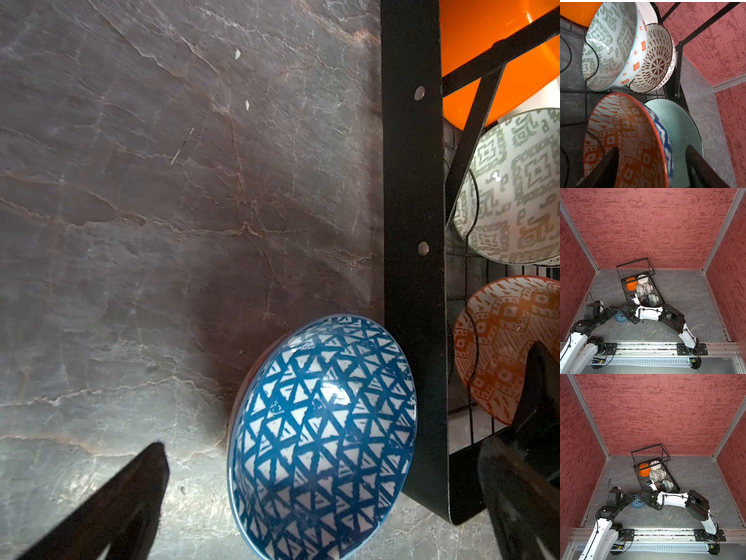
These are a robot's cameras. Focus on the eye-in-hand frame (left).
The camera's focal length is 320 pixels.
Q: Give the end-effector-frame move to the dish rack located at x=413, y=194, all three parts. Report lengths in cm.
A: right 6.2 centimeters, then up 4.0 centimeters, then forward 14.9 centimeters
